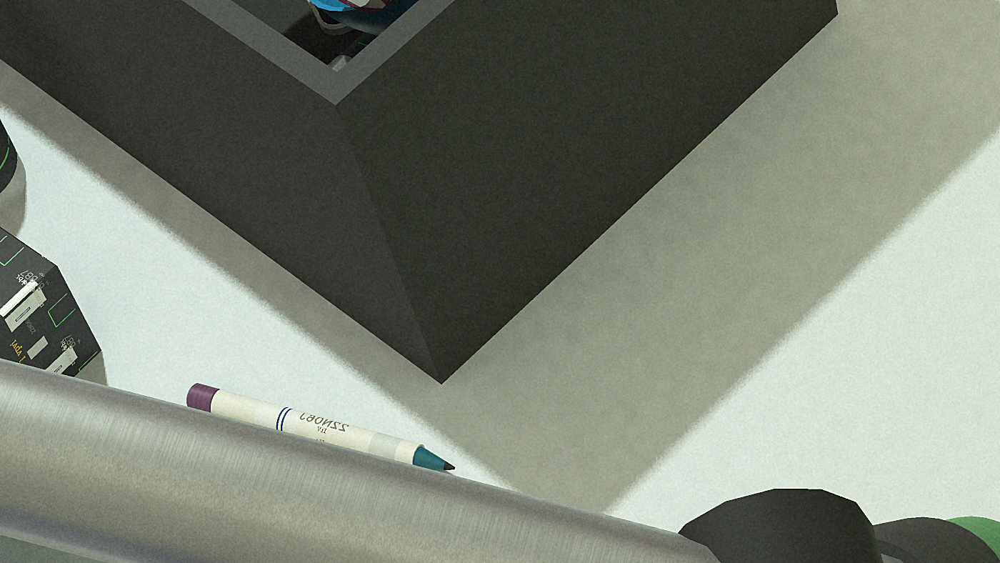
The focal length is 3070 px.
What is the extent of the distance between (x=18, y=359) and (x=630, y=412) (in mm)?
311

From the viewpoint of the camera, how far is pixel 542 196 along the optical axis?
1.521 m

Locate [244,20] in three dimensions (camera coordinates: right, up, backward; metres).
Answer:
(-0.117, 0.120, -1.411)

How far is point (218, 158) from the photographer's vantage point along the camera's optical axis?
1559 millimetres

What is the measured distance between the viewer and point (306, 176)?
147.1 cm

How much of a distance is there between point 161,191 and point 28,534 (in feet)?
2.099

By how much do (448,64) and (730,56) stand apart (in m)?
0.219

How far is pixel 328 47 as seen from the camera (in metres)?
1.690

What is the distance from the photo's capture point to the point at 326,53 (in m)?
1.688

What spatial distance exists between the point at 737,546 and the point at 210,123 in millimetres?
583

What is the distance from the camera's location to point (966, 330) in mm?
1496

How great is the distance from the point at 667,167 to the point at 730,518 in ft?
1.920

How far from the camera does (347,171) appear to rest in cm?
141.9

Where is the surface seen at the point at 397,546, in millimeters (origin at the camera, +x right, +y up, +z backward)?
(-34, -87, -1009)

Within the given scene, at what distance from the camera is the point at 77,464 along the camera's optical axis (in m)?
1.016

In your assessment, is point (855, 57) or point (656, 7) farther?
point (855, 57)

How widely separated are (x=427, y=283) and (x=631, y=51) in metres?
0.153

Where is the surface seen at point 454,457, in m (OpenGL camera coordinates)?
(-0.022, -0.087, -1.512)

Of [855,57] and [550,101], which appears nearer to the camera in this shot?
[550,101]

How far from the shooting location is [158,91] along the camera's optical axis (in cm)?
155.6
